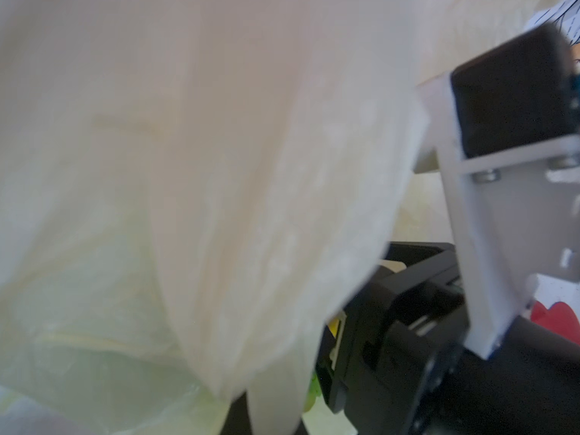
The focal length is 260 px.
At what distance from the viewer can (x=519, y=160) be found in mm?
77

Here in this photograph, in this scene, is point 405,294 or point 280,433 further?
point 405,294

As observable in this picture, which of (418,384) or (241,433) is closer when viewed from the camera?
(241,433)

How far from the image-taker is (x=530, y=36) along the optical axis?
0.242ft

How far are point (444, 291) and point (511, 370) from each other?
2.6cm

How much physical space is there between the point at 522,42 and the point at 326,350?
123 mm

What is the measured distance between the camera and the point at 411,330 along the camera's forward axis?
87mm

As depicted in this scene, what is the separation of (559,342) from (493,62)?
0.278ft

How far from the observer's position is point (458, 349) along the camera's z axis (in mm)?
91

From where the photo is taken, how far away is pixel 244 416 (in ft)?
0.227

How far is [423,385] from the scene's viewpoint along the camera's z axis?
0.082 metres

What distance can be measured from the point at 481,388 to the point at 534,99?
0.081m

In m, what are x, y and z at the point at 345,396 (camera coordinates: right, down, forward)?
(0.024, 0.073, 0.117)

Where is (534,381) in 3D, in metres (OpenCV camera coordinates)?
(0.071, 0.045, 0.084)

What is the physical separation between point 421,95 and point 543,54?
0.029m

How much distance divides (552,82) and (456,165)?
0.027 m

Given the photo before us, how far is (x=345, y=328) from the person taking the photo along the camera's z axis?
106mm

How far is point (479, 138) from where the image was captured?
0.273 ft

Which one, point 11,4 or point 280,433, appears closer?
point 280,433

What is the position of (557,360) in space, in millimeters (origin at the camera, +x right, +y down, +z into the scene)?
(80, 40, 87)

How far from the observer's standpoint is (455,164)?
0.089m
